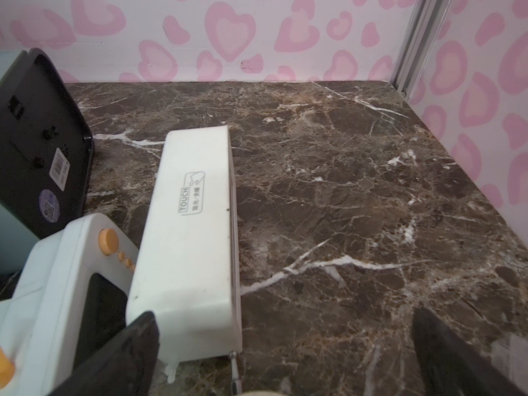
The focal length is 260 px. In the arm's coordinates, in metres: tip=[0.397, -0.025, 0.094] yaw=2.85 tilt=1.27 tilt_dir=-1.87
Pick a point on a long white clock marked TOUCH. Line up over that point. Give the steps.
Long white clock marked TOUCH: at (193, 234)
Where the gripper would land: (277, 380)
Error right in the picture ≈ -0.048 m
Error up in the picture ≈ 0.044 m
Picture right, in the arm's axes = (cos(yaw), sin(yaw)) = (cos(2.85), sin(2.85)) = (-0.958, 0.287)
Picture up, in the arm's axes = (-sin(yaw), cos(yaw)) = (-0.287, -0.958)
Move = error right * picture right + error up * picture up = -0.048 * (-0.958, 0.287) + 0.044 * (-0.287, -0.958) = (0.033, -0.056) m
Target = tip + move = (0.397, -0.025) + (0.033, -0.056) = (0.430, -0.081) m
Distance to move = sqrt(0.033^2 + (-0.056)^2) = 0.065 m
Lined up already (within 0.02 m)? 0.065 >= 0.02, so no
